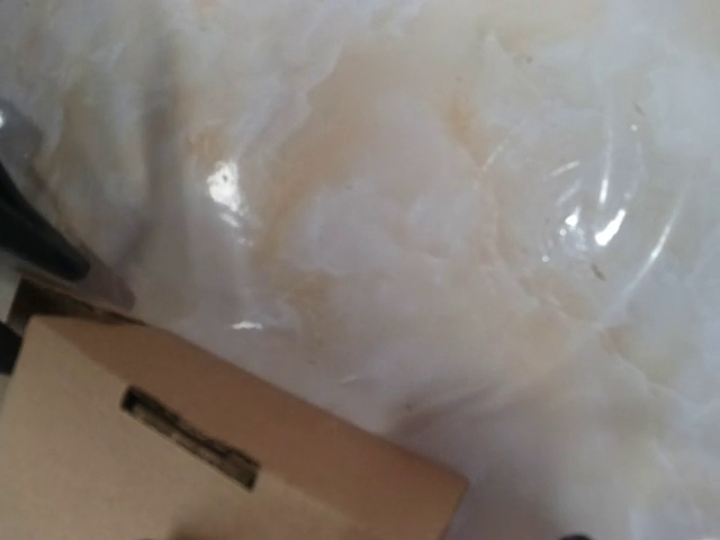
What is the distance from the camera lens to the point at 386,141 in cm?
14.5

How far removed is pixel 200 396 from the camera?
11.1cm

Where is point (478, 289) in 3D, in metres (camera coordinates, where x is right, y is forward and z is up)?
(0.029, 0.134, -0.005)

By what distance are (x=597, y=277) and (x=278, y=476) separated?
0.272ft

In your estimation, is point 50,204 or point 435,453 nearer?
point 435,453

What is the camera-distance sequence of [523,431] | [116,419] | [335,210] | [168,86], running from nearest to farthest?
1. [116,419]
2. [523,431]
3. [335,210]
4. [168,86]

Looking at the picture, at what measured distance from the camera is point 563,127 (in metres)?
0.132

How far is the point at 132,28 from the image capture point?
0.589ft

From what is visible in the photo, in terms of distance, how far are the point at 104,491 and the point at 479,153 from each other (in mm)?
112

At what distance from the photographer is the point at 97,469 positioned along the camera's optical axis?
0.331 ft

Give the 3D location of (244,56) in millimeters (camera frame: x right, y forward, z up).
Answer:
(-33, 163, 63)

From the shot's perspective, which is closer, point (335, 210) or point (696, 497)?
point (696, 497)

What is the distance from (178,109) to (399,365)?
10.2cm

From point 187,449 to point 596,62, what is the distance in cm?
12.6

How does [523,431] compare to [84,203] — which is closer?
[523,431]

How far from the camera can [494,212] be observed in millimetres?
135

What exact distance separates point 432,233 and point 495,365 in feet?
0.115

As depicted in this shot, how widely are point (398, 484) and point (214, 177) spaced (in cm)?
9.9

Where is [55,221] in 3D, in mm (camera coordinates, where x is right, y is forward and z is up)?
(-101, 180, 17)

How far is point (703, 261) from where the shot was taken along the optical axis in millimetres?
118

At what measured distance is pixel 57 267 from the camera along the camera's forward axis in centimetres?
13.2

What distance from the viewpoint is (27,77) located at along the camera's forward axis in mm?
195

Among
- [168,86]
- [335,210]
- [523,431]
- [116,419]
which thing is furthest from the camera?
[168,86]
